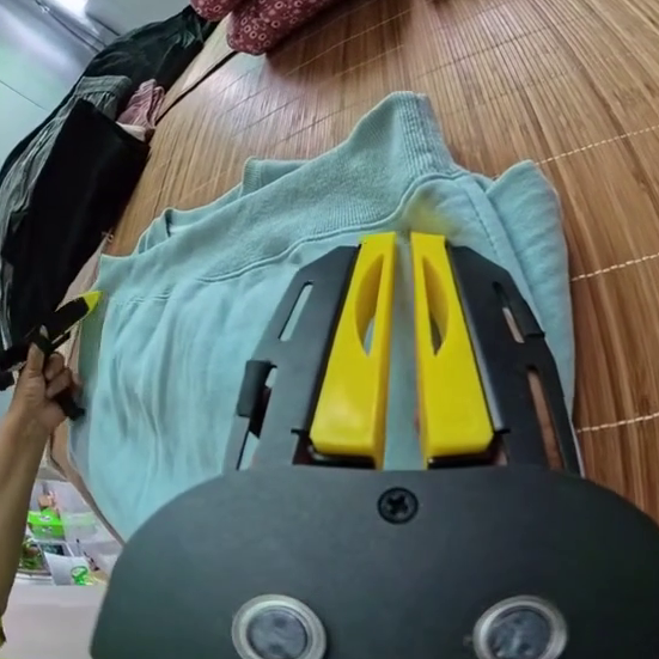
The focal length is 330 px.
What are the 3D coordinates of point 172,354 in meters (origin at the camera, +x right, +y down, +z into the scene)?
(-0.134, 0.026, 0.277)

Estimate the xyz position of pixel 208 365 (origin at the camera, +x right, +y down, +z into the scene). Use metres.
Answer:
(-0.090, 0.029, 0.248)

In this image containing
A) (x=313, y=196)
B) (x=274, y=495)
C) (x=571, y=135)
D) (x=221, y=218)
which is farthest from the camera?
(x=221, y=218)

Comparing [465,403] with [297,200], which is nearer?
[465,403]

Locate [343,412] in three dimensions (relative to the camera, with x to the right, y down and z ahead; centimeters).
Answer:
(0.3, 1.8, 7.3)

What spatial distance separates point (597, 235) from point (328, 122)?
24.6 cm

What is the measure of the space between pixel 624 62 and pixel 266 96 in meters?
0.39

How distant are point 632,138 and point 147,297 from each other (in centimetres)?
45.3

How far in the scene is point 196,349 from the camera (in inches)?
10.13

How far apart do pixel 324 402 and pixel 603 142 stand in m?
0.19

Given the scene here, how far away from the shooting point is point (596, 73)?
4.66 inches

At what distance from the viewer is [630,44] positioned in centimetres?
9.9

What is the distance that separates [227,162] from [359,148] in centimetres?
23.5

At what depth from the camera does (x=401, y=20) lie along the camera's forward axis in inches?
9.27

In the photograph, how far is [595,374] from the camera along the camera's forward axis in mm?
120

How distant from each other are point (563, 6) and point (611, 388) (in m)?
0.28

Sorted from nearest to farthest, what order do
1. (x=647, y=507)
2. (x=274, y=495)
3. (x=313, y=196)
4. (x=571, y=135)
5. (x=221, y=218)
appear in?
(x=274, y=495) → (x=647, y=507) → (x=571, y=135) → (x=313, y=196) → (x=221, y=218)

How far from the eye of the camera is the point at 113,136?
1.790ft

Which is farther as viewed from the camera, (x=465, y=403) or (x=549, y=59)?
(x=549, y=59)

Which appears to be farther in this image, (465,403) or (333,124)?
(333,124)

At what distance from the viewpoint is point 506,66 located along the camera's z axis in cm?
16.0

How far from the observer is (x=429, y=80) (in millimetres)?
200

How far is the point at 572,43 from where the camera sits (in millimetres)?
128
